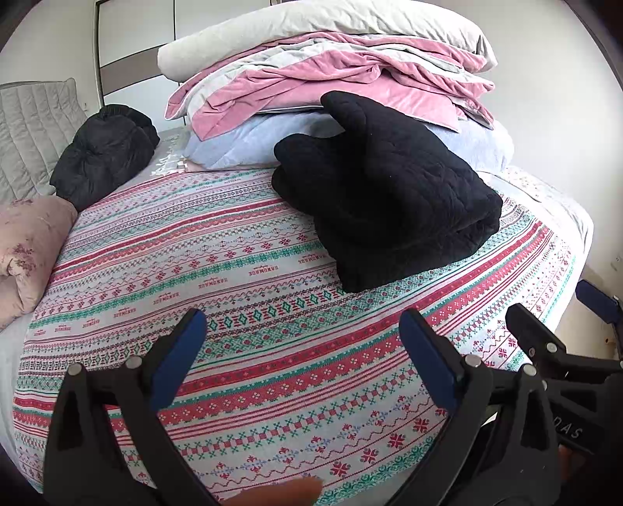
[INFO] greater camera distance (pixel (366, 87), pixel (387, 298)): Pixel (366, 87)
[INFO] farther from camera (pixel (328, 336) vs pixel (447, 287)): Pixel (447, 287)
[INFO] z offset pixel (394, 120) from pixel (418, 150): 0.04 metres
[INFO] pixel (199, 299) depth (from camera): 0.29 metres
